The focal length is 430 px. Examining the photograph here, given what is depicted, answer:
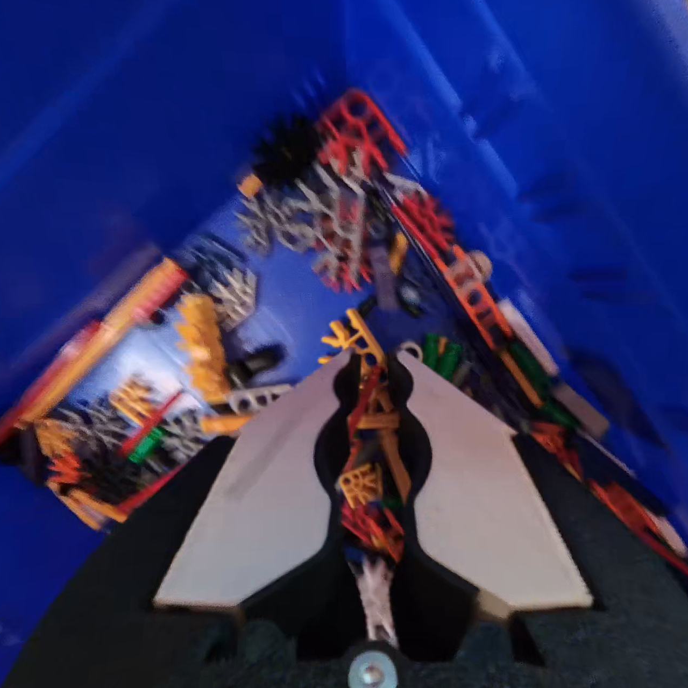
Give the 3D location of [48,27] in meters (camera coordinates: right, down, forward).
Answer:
(-0.042, -0.044, 0.074)

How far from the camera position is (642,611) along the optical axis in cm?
5.3

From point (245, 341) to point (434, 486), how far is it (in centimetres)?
10.4

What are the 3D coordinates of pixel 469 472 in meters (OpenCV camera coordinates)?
(0.025, 0.026, 0.081)

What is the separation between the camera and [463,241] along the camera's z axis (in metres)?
0.154

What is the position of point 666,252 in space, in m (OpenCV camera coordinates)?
(0.058, -0.015, 0.076)

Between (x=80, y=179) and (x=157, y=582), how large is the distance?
0.084 meters

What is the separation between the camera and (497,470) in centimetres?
8.1

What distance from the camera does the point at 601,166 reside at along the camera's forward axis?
3.05 inches

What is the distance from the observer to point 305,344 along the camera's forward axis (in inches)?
6.39

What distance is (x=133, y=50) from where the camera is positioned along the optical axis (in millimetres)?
87

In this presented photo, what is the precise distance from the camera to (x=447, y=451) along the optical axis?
0.087 meters

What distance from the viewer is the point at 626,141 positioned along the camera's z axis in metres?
0.069

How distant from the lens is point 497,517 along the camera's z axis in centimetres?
7.1
